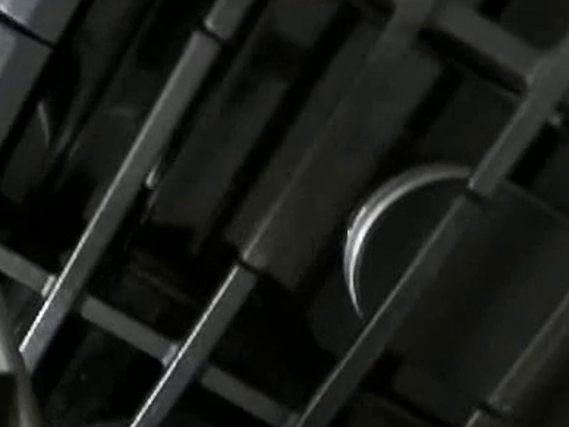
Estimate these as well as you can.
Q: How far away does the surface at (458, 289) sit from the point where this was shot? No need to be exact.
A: ~40 cm
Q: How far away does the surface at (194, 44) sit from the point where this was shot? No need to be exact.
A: ~36 cm
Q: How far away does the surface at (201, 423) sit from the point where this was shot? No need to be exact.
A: ~40 cm
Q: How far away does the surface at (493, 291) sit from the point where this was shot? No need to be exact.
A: ~40 cm
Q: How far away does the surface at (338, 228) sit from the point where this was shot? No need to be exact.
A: ~39 cm
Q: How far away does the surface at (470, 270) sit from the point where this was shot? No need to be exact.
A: ~40 cm
